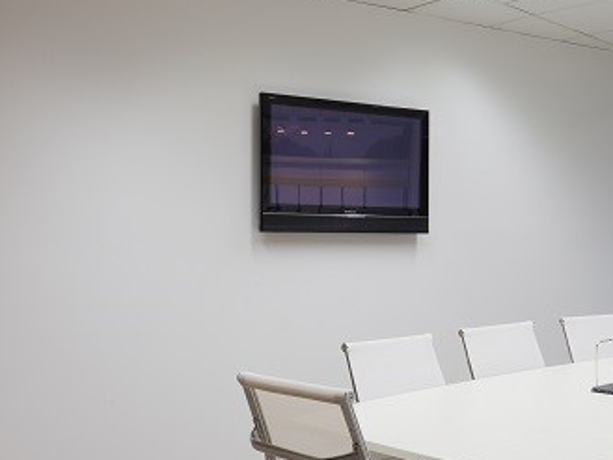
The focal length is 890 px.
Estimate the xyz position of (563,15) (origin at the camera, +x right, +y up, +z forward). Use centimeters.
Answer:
(180, 151, 609)

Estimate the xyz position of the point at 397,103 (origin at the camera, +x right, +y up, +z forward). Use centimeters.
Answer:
(64, 86, 609)

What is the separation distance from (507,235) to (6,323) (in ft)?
11.3

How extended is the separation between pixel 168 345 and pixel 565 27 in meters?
3.61

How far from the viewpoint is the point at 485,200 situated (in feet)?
21.2

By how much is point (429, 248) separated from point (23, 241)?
2583 mm

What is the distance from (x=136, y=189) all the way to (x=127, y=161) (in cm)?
16

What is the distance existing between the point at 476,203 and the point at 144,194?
239 centimetres

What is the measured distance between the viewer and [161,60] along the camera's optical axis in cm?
536

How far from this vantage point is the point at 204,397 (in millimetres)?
5413

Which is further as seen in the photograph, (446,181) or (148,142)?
(446,181)

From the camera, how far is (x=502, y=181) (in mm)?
6550

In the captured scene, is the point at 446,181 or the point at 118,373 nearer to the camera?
the point at 118,373

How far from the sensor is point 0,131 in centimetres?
498

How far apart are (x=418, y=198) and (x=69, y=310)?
7.59ft

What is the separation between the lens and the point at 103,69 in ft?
17.1

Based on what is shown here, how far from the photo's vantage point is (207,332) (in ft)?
17.8

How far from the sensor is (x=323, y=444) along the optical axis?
7.80ft

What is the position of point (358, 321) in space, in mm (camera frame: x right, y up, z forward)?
(361, -603, 5910)

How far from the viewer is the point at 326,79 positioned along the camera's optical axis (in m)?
5.84
